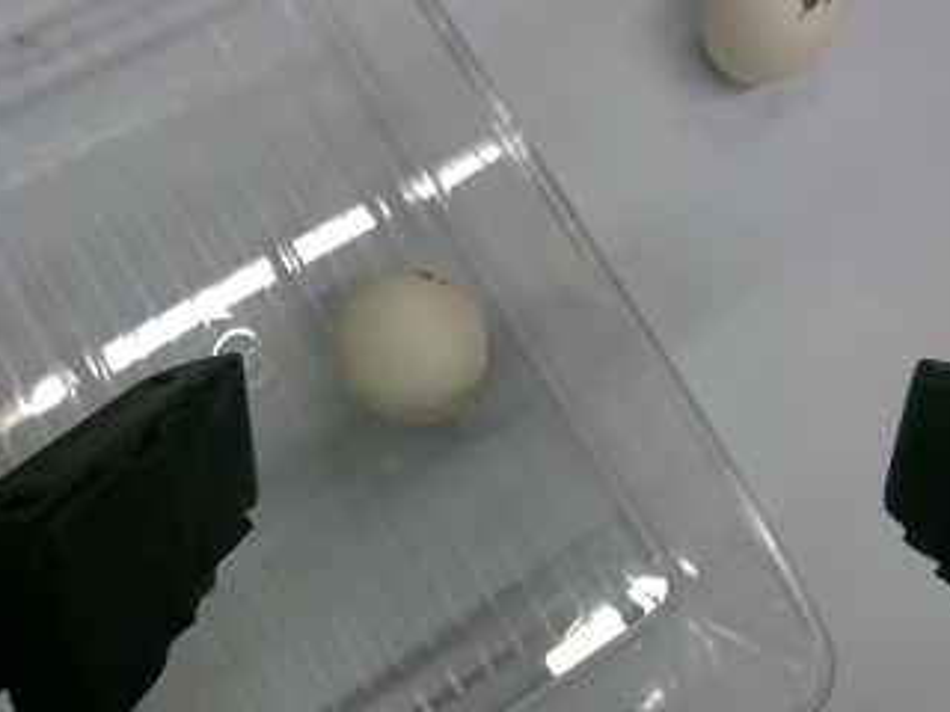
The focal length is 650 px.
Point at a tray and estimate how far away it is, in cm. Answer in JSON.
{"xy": [105, 179], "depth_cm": 19.0}
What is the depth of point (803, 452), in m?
0.203
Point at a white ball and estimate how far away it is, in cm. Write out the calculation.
Location: (411, 345)
Endpoints: (333, 348), (488, 348)
Size in the image = 488 - 333 = 155 px
Physical size ≈ 4.1 cm
Distance from the camera = focal length * physical size / size in the image = 650 * 4.1 / 155 = 17.2 cm
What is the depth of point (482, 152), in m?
0.203
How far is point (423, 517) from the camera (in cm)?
18.8
